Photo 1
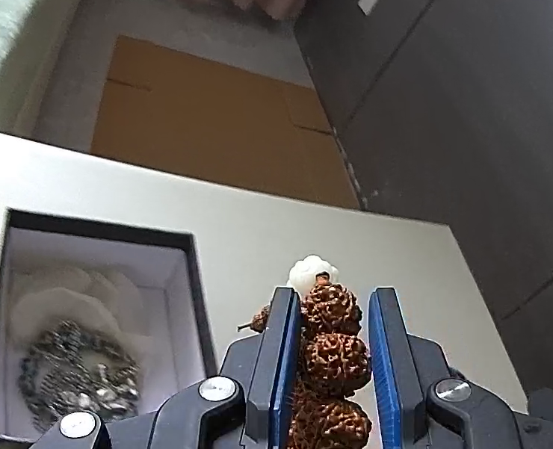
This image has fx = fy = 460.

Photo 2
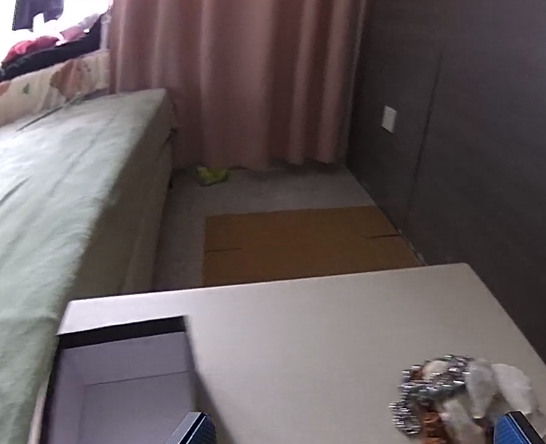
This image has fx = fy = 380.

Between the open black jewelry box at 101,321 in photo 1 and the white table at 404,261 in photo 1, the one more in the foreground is the open black jewelry box.
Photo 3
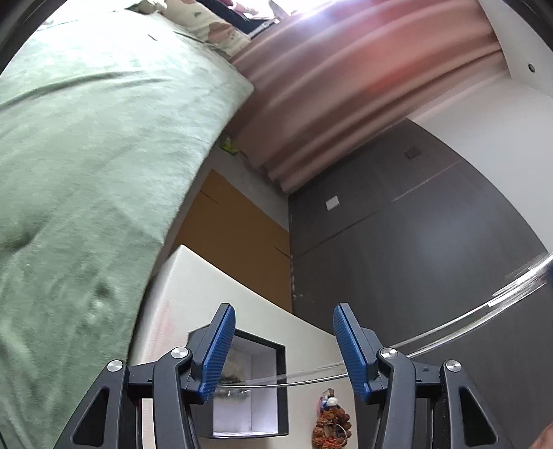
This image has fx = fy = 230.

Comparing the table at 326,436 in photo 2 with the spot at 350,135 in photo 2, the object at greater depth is the spot at 350,135 in photo 2.
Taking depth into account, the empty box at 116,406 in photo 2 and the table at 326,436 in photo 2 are 15.8cm apart.
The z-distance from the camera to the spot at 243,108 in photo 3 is 138.9cm.
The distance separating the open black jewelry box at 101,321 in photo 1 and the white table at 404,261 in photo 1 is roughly 26.7cm.
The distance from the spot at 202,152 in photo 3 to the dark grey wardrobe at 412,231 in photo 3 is 89.8cm.
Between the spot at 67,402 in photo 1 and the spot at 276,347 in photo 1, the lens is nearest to the spot at 276,347 in photo 1.
